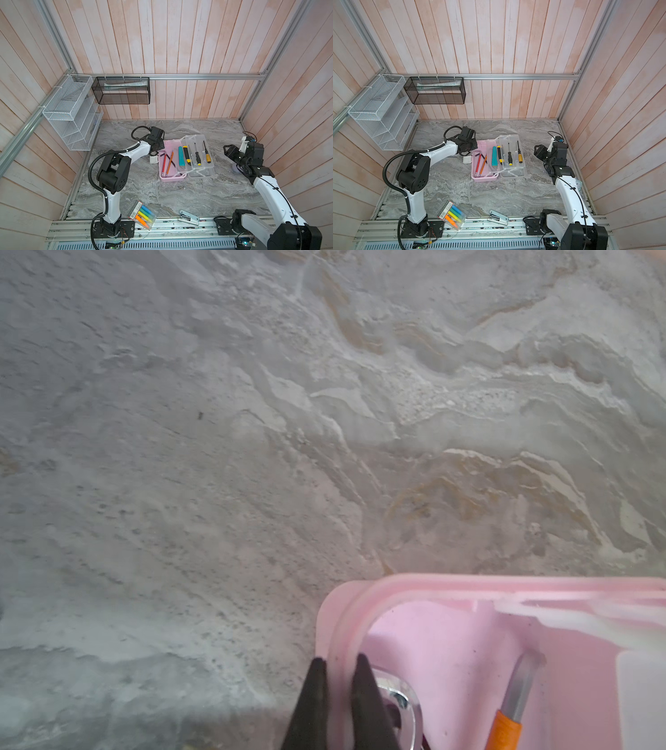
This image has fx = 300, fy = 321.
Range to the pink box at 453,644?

About 0.154 m

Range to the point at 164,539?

About 0.142 m

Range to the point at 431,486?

About 0.177 m

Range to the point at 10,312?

About 0.140 m

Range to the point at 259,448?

About 0.157 m

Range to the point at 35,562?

About 0.130 m

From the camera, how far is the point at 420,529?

About 0.172 m

